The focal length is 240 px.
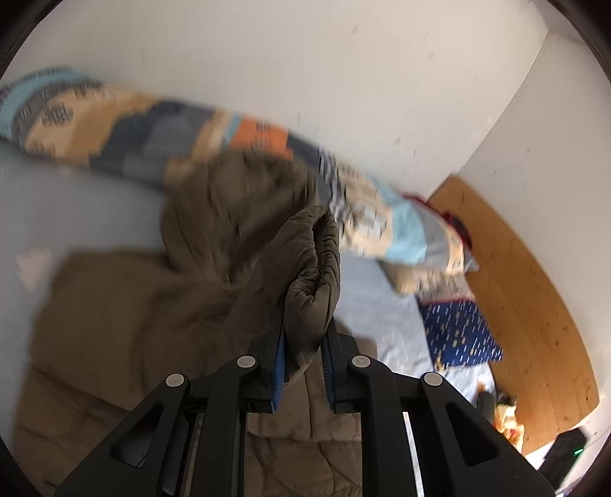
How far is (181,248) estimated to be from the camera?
0.335 metres

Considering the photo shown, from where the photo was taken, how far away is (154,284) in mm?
282

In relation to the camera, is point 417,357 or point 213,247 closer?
point 213,247

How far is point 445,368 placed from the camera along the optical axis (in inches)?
20.38

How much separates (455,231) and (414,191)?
39.2 cm

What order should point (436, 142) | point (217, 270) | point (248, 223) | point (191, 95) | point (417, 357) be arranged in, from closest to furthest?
point (217, 270)
point (248, 223)
point (417, 357)
point (191, 95)
point (436, 142)

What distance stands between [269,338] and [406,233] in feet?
2.043

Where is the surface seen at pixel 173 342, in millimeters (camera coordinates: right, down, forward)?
(-151, 103, 228)

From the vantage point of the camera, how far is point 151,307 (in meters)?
0.250

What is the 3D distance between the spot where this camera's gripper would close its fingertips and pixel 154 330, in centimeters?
21.1

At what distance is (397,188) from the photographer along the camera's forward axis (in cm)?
109.4

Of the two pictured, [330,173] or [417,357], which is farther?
[330,173]

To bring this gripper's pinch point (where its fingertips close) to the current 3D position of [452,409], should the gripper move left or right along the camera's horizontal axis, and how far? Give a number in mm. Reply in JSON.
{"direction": "right", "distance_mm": 44}

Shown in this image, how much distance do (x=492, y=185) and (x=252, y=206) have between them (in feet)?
3.767

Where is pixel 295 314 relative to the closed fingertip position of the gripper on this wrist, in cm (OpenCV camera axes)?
(-0.3, -1.0, -3.5)

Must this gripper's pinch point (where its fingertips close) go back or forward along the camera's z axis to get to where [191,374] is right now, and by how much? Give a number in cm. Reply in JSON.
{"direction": "forward", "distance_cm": 7.9}

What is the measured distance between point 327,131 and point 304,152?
242 millimetres

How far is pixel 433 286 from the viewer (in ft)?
2.342

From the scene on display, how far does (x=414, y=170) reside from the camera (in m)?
1.026

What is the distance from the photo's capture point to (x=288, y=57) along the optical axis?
2.067 feet

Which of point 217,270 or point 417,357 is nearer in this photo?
point 217,270

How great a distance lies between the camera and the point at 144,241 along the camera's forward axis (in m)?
0.359

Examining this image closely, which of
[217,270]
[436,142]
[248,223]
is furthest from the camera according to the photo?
[436,142]

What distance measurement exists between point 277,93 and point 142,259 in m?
0.758

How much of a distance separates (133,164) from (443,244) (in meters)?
0.892

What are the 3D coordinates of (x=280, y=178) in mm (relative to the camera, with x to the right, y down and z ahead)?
(-44, -138, 413)

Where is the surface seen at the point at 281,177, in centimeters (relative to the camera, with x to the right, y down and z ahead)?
(-4.2, -14.0, 41.1)
